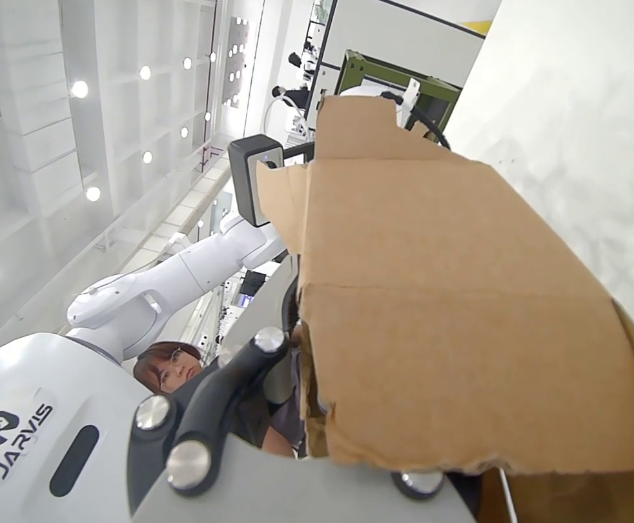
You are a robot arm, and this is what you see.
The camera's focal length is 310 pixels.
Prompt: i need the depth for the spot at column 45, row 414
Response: The depth is 29.8 centimeters.

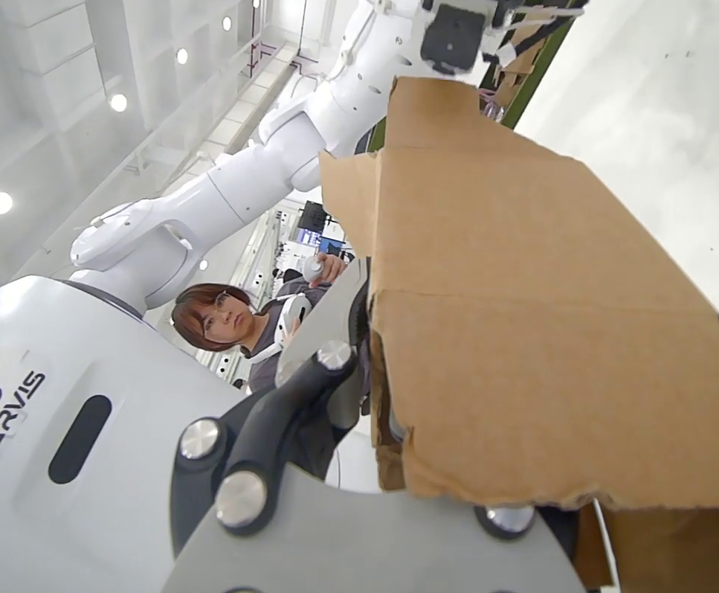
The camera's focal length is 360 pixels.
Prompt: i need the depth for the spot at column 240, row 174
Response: The depth is 42.0 centimeters.

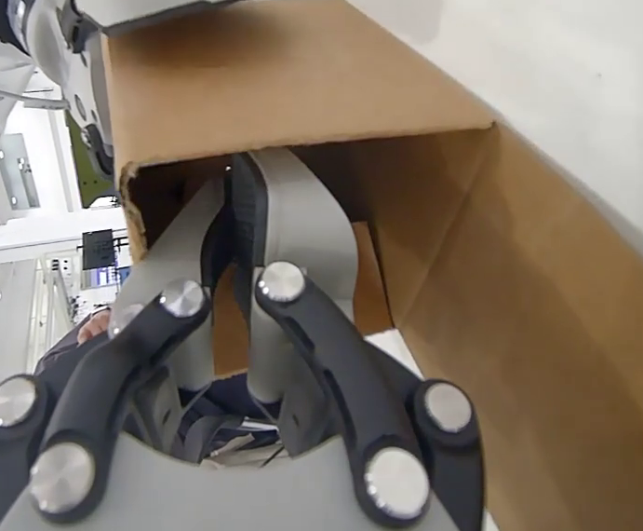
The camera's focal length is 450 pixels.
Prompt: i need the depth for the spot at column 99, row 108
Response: The depth is 14.2 centimeters.

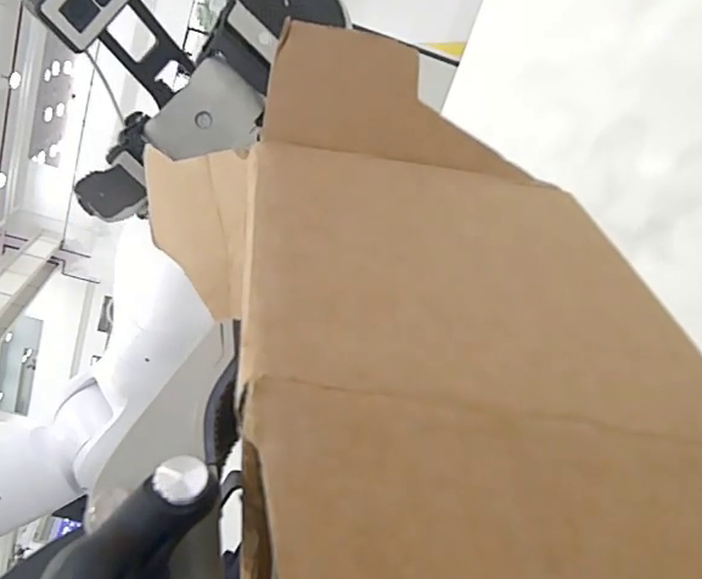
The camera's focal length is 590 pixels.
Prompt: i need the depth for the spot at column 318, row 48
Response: The depth is 13.7 centimeters.

